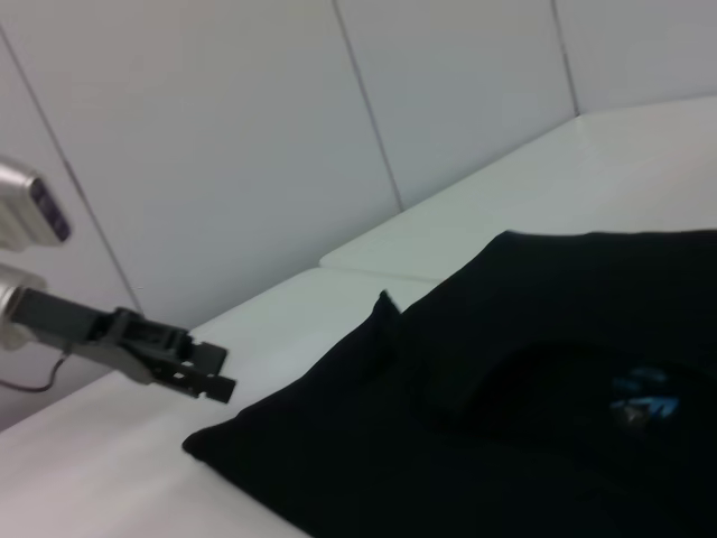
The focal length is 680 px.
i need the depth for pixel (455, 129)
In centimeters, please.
103.4 cm
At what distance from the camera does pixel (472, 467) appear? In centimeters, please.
38.5 cm
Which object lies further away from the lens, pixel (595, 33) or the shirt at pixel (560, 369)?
pixel (595, 33)
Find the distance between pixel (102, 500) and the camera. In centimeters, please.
49.8 cm
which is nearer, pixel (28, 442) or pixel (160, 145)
pixel (28, 442)
